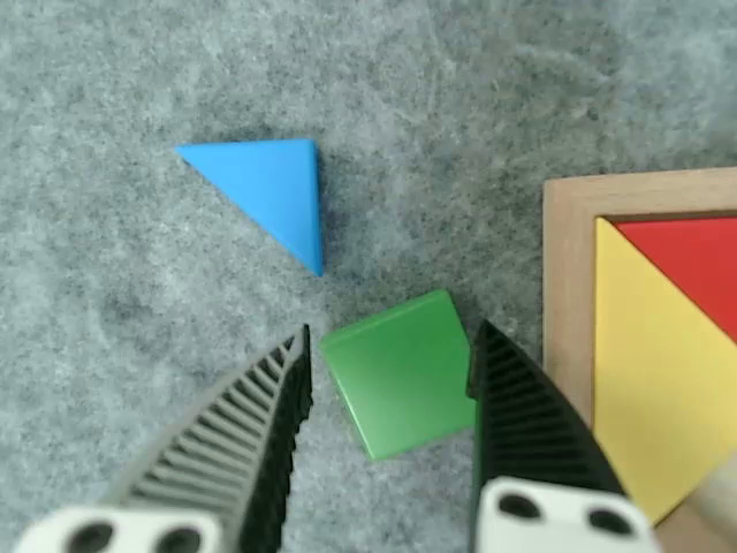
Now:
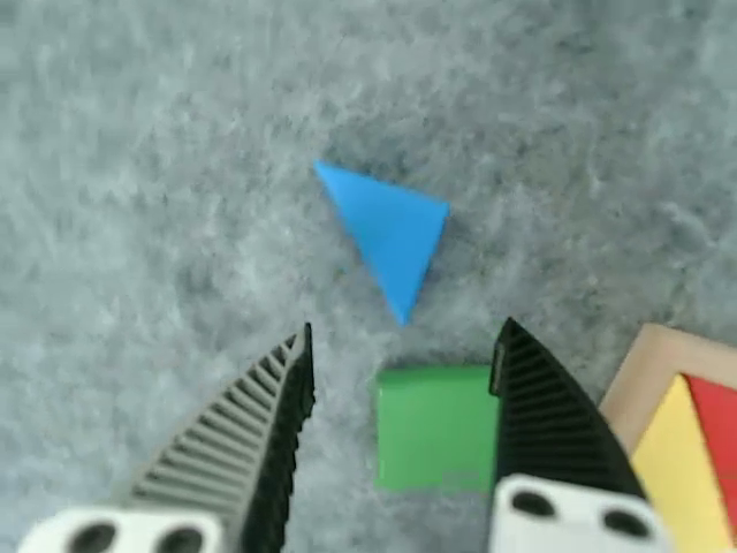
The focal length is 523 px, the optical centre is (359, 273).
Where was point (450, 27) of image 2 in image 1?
out of view
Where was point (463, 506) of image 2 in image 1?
hidden
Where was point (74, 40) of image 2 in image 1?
out of view
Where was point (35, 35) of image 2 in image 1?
out of view
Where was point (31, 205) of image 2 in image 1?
out of view
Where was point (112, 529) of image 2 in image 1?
on the gripper
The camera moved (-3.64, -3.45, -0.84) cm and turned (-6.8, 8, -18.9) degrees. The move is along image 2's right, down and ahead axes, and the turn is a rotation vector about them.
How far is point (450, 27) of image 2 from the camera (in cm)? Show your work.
Same point in image 1: out of view, so can't triangulate
Depth ≈ 12.6 cm
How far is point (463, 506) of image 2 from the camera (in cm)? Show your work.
Same point in image 1: hidden, so can't triangulate
Depth ≈ 16.1 cm
